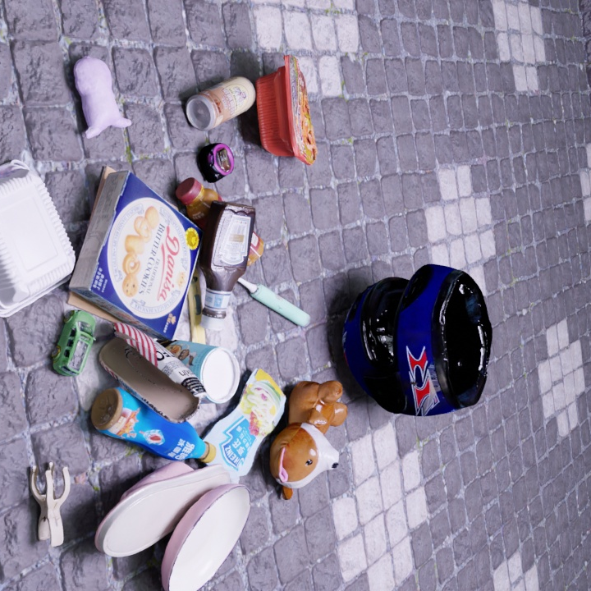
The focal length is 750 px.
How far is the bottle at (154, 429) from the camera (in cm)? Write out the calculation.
Edges: (93, 400), (212, 461)
Physical span ≈ 19.2 cm
Span in the image = √((212 − 93)² + (461 − 400)²) = 134 px
Depth = focal length × physical span ÷ span in the image = 750 × 19.2 ÷ 134 = 107.5 cm
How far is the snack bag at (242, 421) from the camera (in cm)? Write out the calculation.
Edges: (267, 372), (208, 465)
Physical span ≈ 17.9 cm
Span in the image = √((267 − 208)² + (465 − 372)²) = 110 px
Depth = focal length × physical span ÷ span in the image = 750 × 17.9 ÷ 110 = 122.0 cm
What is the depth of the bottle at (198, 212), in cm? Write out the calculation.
Edges: (180, 182), (257, 260)
Physical span ≈ 17.2 cm
Span in the image = √((257 − 180)² + (260 − 182)²) = 110 px
Depth = focal length × physical span ÷ span in the image = 750 × 17.2 ÷ 110 = 117.3 cm
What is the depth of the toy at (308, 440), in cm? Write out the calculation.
Edges: (310, 381), (288, 499)
Physical span ≈ 20.5 cm
Span in the image = √((310 − 288)² + (499 − 381)²) = 120 px
Depth = focal length × physical span ÷ span in the image = 750 × 20.5 ÷ 120 = 128.1 cm
